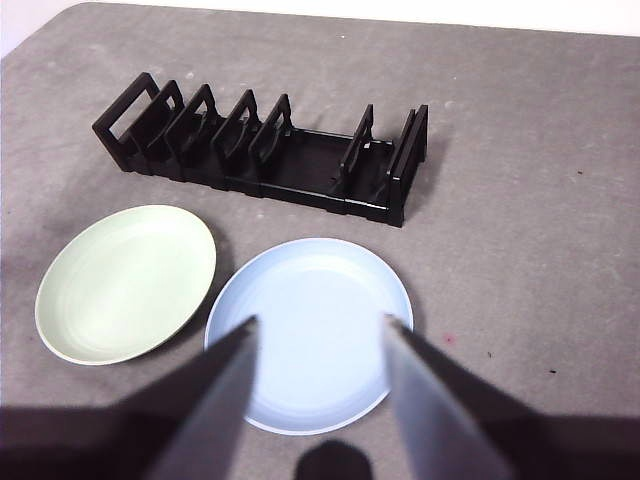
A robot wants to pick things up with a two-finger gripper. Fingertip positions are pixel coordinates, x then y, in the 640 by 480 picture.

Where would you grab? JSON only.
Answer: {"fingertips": [[295, 280], [301, 232]]}

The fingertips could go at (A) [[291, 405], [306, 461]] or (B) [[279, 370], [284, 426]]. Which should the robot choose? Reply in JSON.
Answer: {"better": "A", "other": "finger_hits_object"}

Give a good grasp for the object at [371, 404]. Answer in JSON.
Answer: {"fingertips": [[320, 411], [325, 449]]}

